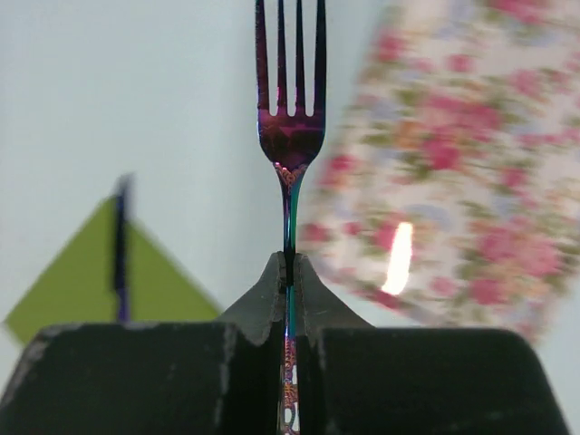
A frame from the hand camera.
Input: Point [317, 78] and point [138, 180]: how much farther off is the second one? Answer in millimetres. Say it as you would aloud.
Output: One hundred ninety-eight millimetres
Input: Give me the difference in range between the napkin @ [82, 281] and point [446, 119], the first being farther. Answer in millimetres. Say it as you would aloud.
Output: Seventy-eight millimetres
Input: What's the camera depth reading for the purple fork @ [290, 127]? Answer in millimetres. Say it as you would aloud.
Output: One hundred thirty-seven millimetres
